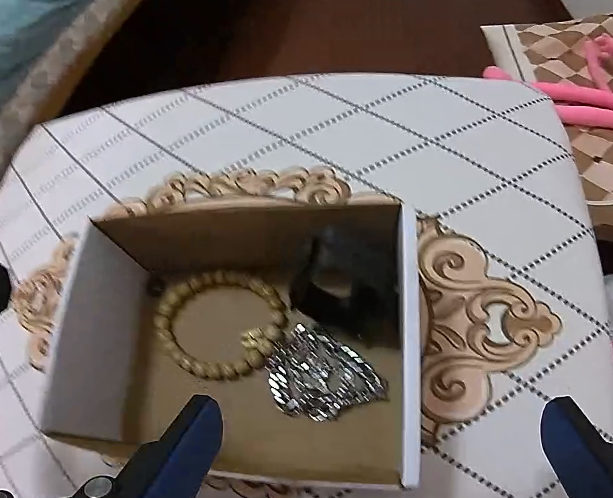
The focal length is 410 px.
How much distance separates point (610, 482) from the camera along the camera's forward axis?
5.6 cm

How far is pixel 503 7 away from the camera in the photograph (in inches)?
42.98

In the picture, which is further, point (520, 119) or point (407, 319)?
point (520, 119)

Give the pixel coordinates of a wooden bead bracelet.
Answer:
[219,326]

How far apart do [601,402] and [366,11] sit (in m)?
1.291

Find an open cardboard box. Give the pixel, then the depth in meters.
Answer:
(411, 339), 0.149 meters

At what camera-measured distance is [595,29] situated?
574mm

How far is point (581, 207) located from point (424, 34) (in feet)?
3.350

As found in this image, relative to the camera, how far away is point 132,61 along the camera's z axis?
4.141 feet

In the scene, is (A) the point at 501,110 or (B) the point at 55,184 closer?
(A) the point at 501,110

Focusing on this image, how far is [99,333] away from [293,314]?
11.7cm

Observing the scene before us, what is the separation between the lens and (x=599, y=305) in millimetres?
202

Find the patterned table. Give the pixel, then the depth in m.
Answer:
[317, 118], 0.312 m

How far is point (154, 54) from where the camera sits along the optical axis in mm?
1252

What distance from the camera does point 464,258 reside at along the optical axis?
0.772 feet

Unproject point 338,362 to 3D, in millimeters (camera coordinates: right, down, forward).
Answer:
(17, 61, 218)

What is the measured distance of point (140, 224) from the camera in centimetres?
21.6

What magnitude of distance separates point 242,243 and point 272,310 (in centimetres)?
4.4

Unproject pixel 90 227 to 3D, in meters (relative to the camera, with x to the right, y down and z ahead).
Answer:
(-0.124, -0.014, 0.214)

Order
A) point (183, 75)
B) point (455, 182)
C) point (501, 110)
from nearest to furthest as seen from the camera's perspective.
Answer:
point (455, 182)
point (501, 110)
point (183, 75)
